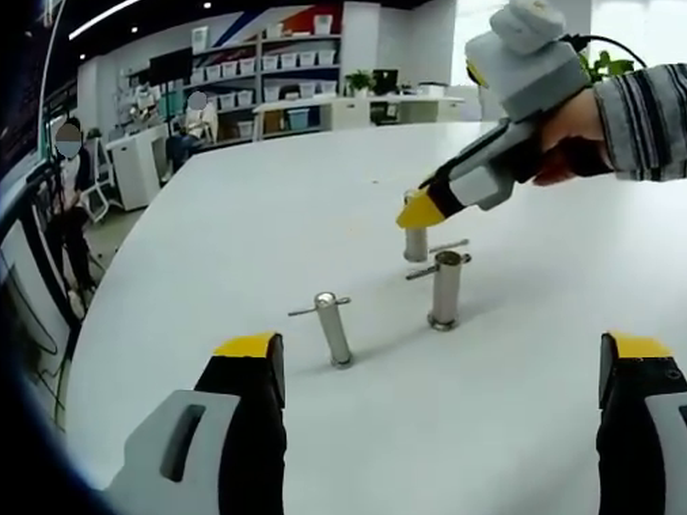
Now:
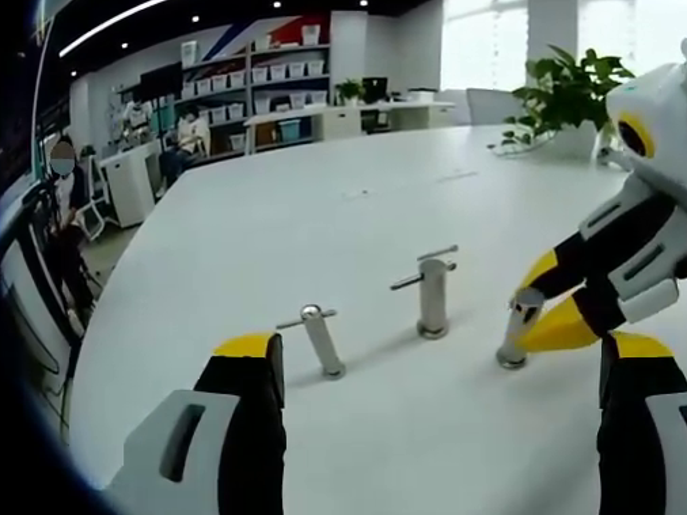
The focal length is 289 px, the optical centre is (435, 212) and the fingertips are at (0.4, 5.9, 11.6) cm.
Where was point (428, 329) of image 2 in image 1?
[439, 321]
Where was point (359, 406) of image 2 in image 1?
[368, 397]
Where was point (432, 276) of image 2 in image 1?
[447, 268]
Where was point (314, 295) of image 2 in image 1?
[326, 283]
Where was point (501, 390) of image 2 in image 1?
[506, 385]
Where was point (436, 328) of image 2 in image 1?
[447, 320]
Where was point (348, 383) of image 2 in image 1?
[357, 373]
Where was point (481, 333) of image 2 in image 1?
[489, 326]
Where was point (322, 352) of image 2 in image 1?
[332, 341]
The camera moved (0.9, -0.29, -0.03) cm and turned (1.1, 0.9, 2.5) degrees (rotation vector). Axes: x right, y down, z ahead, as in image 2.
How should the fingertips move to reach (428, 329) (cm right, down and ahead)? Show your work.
Match in image 1: (439, 321)
Lens distortion: too large to triangulate
Depth by eye ~ 21.7 cm
Right of the camera ~ -0.5 cm
Down from the camera ~ 9.3 cm
Offset = (right, down, depth) - fingertips = (-0.5, 9.3, 21.7) - (0.4, 5.9, 11.6) = (-0.9, 3.4, 10.1) cm
Between the fingers? no
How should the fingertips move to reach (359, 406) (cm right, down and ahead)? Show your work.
Match in image 1: (368, 397)
Lens distortion: too large to triangulate
Depth by eye ~ 15.5 cm
Right of the camera ~ -5.0 cm
Down from the camera ~ 12.9 cm
Offset = (right, down, depth) - fingertips = (-5.0, 12.9, 15.5) - (0.4, 5.9, 11.6) = (-5.4, 7.0, 3.9) cm
Between the fingers? no
